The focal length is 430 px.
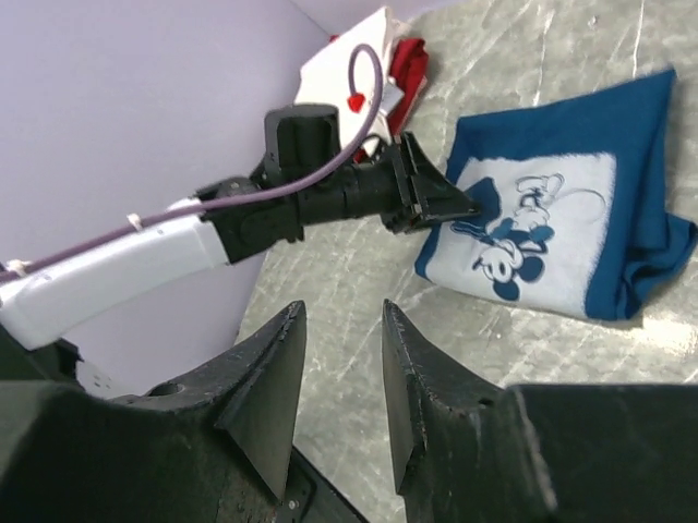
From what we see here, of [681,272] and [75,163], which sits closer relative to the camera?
[681,272]

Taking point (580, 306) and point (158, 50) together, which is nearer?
point (580, 306)

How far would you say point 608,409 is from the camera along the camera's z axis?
3.3 cm

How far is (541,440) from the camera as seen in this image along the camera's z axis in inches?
1.23

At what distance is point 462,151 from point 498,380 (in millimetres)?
263

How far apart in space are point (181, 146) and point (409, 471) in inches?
30.67

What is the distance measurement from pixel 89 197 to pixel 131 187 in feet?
0.207

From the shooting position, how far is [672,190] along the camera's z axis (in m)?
0.366

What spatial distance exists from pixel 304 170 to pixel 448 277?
193mm

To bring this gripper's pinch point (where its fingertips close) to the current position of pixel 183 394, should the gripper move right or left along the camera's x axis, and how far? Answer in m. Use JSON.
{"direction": "left", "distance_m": 0.024}

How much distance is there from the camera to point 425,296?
52.5cm

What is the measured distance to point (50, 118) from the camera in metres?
0.626

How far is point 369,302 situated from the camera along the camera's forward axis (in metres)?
0.594

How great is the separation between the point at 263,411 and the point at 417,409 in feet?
0.126

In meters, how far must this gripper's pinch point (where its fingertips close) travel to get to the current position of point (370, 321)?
0.438

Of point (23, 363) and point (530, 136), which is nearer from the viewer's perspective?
point (23, 363)

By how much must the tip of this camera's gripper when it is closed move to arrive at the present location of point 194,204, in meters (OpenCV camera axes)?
(-0.138, -0.067, 0.228)

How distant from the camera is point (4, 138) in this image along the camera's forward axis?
0.600 metres

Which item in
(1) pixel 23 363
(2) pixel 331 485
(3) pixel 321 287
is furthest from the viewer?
(3) pixel 321 287

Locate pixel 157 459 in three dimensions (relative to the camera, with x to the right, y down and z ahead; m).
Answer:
(-0.024, 0.024, 0.051)

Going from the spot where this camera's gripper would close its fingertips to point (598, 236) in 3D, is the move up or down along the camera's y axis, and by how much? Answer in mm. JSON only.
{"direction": "up", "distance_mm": 38}

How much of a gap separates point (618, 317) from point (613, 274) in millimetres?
36

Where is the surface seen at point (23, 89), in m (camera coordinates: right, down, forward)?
(-0.474, -0.240, 0.601)

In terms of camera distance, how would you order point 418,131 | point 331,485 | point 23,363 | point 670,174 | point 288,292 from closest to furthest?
point 23,363 < point 670,174 < point 331,485 < point 418,131 < point 288,292

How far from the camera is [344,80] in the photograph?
65.7 cm

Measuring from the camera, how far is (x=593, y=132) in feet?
1.321

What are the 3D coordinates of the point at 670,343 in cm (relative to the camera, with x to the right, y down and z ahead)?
(24.8, 6.7, 33.7)
